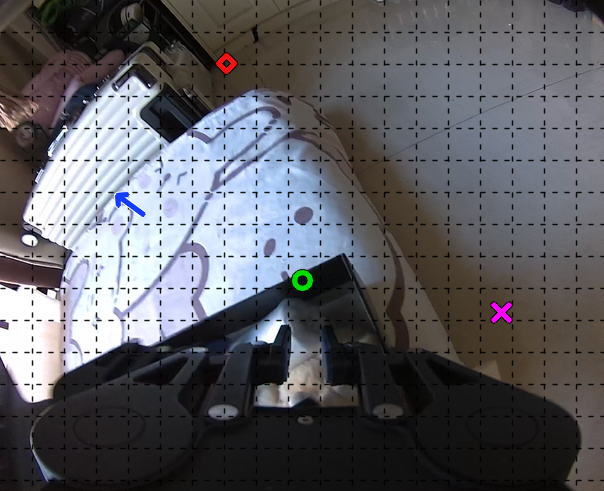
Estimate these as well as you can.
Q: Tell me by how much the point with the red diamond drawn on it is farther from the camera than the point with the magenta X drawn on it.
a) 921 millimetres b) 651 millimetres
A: b
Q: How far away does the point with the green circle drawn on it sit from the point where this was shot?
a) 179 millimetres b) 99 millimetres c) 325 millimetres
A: a
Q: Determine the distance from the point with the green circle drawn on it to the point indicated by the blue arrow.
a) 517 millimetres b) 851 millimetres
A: a
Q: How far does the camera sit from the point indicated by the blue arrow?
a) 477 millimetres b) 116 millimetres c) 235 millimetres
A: a
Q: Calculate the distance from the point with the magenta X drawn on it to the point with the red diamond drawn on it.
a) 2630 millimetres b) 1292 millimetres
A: b
